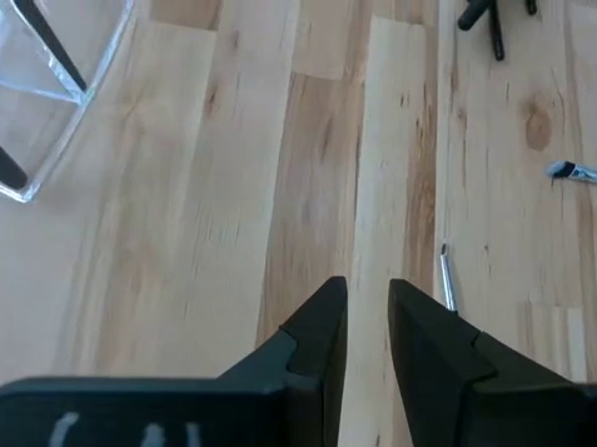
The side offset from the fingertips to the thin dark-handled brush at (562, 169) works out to 12.2 centimeters right.
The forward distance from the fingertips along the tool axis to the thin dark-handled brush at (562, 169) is 14.1 centimeters.
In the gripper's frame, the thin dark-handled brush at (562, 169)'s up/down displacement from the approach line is 0.7 centimeters up.
